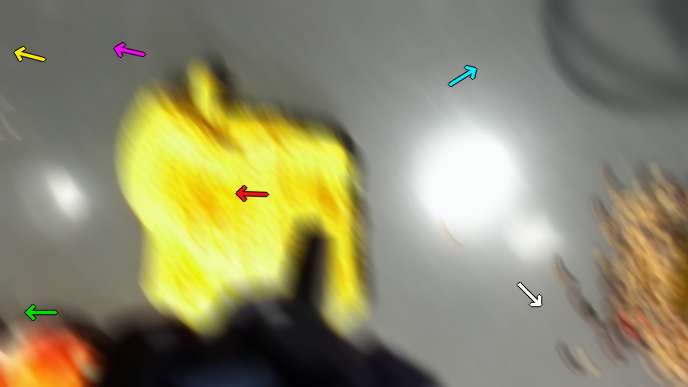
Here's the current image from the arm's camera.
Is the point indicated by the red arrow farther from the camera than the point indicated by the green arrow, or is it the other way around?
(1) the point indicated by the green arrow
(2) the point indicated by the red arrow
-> (1) the point indicated by the green arrow
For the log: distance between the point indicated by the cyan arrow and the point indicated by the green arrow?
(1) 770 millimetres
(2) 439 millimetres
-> (2) 439 millimetres
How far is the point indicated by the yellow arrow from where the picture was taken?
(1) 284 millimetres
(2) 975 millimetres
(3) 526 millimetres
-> (3) 526 millimetres
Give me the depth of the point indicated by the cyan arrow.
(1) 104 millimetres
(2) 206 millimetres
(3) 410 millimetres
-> (3) 410 millimetres
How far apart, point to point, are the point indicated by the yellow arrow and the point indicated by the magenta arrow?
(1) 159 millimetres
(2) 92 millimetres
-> (2) 92 millimetres
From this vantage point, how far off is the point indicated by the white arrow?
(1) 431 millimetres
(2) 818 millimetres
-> (1) 431 millimetres
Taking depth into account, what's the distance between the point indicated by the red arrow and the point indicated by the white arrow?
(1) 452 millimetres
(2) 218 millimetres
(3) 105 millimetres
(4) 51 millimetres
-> (2) 218 millimetres
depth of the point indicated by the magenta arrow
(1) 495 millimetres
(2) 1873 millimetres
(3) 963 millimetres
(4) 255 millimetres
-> (1) 495 millimetres
